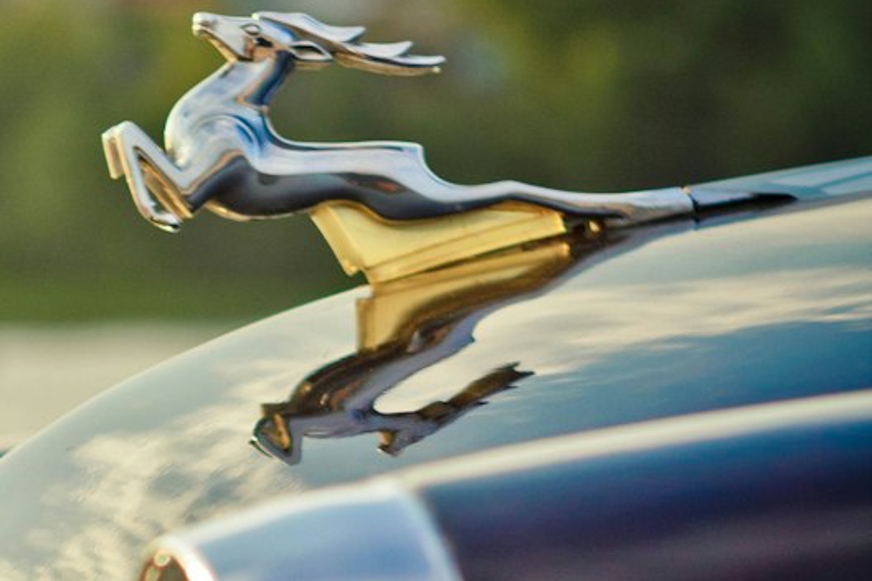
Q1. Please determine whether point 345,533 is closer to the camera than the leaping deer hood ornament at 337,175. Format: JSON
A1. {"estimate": true}

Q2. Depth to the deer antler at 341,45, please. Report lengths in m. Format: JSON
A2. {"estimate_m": 1.441}

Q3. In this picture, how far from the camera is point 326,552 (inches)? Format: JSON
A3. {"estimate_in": 39.0}

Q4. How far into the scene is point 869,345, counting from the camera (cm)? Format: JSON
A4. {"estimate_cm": 120.3}

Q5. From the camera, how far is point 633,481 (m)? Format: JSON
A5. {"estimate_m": 1.012}

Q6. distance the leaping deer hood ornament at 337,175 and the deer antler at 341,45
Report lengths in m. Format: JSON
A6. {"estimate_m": 0.058}

